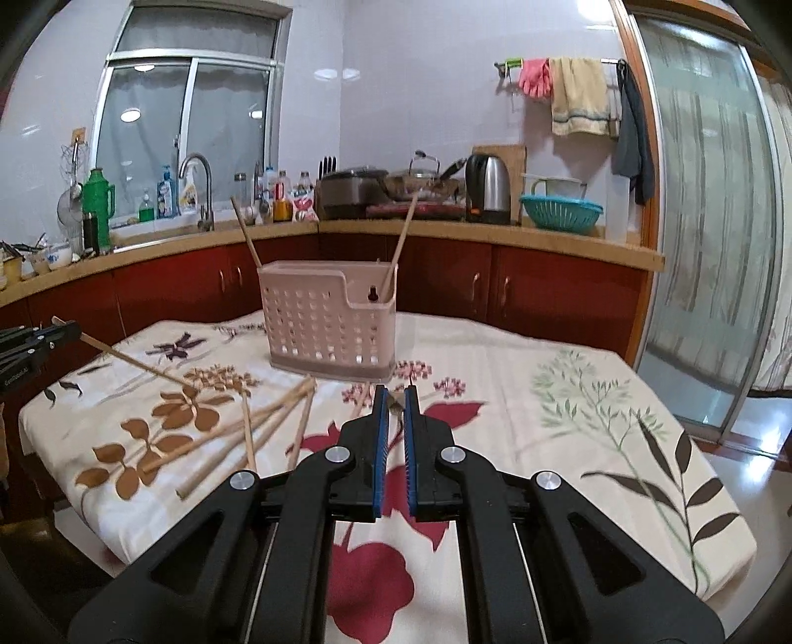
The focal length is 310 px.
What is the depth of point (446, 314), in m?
0.845
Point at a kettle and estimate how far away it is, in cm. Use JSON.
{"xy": [488, 188], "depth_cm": 83.1}
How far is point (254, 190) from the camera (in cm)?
135.8
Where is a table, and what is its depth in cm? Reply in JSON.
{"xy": [569, 397], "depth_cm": 34.9}
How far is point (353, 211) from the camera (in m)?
1.213
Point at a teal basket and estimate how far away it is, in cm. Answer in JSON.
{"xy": [562, 211], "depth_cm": 80.6}
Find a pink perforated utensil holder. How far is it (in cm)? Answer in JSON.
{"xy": [329, 320], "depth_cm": 37.6}
